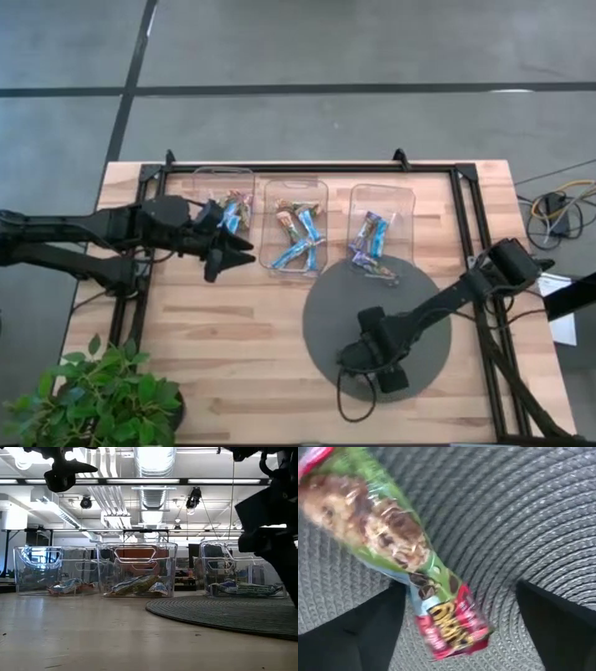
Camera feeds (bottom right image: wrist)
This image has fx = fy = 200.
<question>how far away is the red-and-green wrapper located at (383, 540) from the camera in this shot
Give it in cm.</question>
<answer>about 7.1 cm</answer>
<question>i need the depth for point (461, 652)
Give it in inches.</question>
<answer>about 3.7 in</answer>
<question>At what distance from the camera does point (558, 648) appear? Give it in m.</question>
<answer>about 0.079 m</answer>
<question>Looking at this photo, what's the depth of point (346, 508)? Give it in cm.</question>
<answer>about 6.8 cm</answer>
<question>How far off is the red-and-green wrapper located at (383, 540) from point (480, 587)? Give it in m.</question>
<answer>about 0.058 m</answer>
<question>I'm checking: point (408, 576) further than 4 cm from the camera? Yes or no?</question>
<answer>yes</answer>
